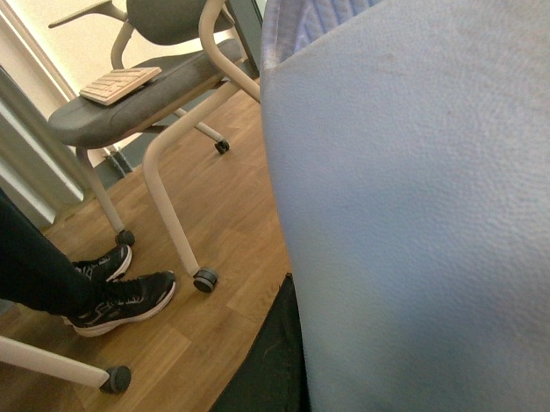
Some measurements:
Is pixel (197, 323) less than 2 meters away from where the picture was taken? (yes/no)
Yes

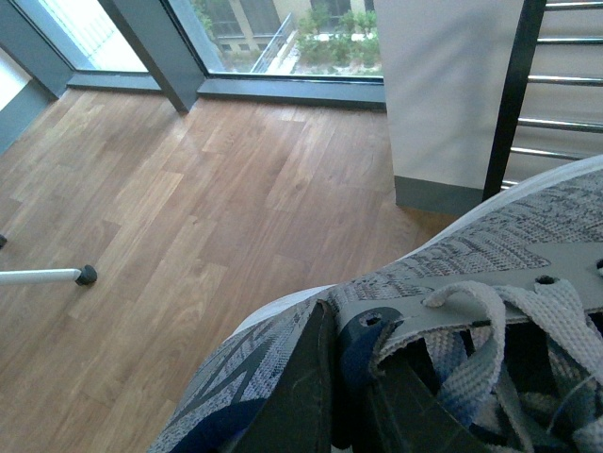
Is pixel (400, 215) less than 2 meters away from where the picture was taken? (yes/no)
Yes

